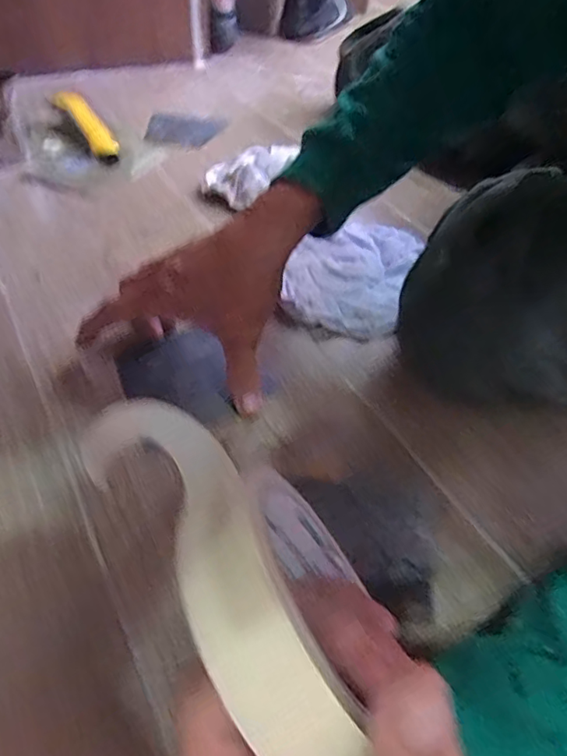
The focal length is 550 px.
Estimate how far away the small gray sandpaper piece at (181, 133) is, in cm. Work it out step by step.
Endpoints: (148, 123), (223, 130)
True span ≈ 10.2 cm
Span in the image = √((223 - 148)² + (130 - 123)²) = 75 px
Depth = focal length × true span / span in the image = 550 × 10.2 / 75 = 74.8 cm
